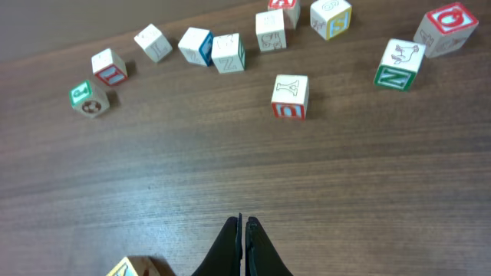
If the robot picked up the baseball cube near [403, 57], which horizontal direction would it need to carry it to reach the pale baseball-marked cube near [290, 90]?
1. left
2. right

1. left

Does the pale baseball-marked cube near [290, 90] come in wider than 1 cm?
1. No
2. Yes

2. Yes

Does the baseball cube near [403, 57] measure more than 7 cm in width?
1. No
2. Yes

1. No

